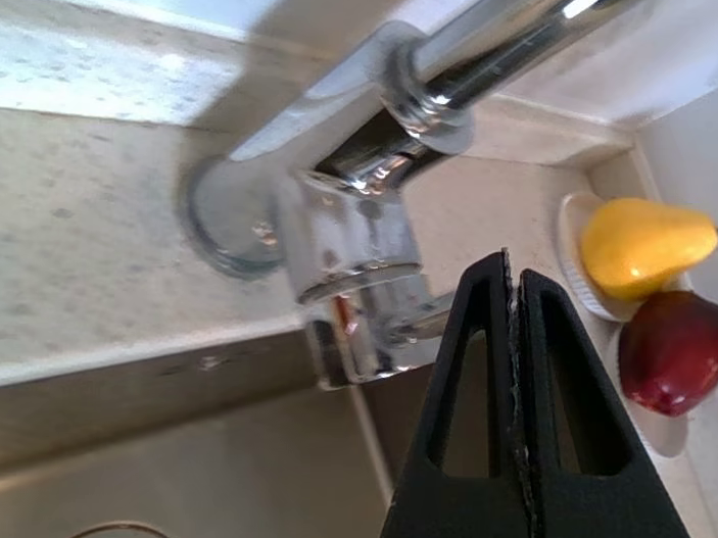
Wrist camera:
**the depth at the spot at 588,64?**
The depth is 0.374 m.

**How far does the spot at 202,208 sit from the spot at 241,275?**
Looks like 0.030 m.

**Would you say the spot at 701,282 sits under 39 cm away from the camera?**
no

